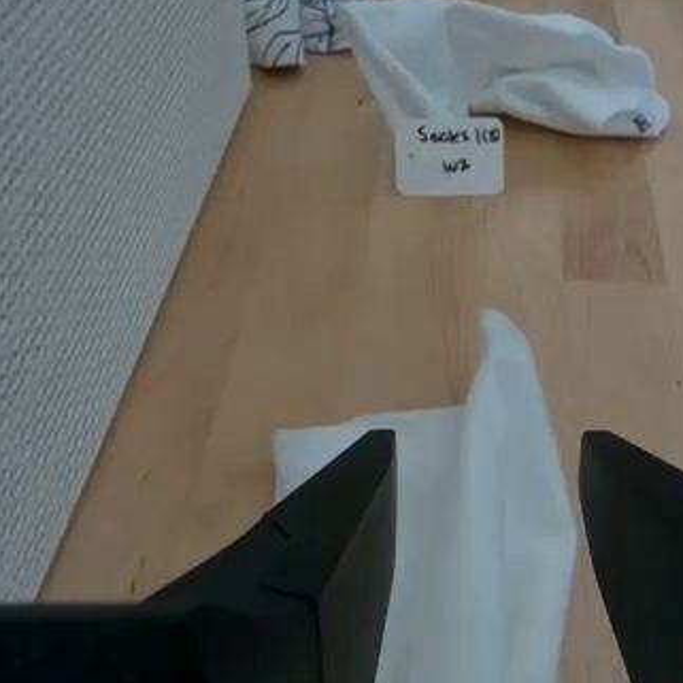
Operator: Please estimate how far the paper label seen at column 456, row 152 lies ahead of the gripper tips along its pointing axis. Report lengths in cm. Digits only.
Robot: 22.7
